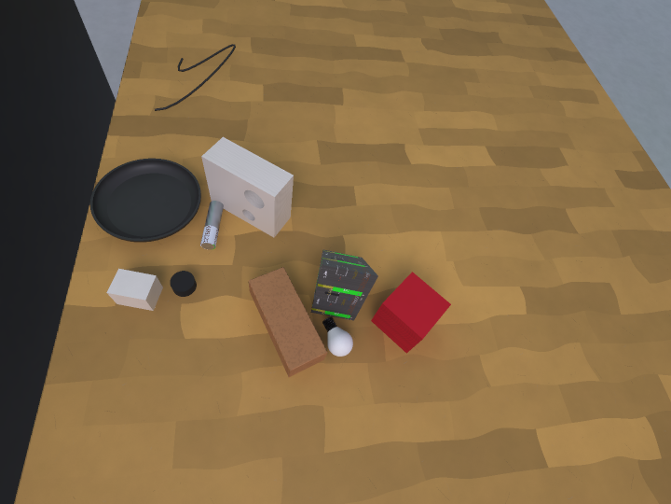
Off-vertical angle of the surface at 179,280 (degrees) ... 90
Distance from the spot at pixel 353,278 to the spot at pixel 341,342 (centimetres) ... 9.0
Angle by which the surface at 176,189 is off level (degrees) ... 0
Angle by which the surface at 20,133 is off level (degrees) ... 90
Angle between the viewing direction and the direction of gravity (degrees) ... 31
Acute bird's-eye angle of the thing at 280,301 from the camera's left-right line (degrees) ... 62
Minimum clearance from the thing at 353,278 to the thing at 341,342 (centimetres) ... 0.7
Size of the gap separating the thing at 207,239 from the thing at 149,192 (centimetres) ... 1.1
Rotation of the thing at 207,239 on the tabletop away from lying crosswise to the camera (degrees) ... 89
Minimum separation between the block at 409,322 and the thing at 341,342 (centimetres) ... 3.9
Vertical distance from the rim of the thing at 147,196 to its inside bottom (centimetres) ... 1.4
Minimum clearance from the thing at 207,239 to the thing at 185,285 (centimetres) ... 4.0
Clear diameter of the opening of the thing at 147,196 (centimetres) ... 12.7
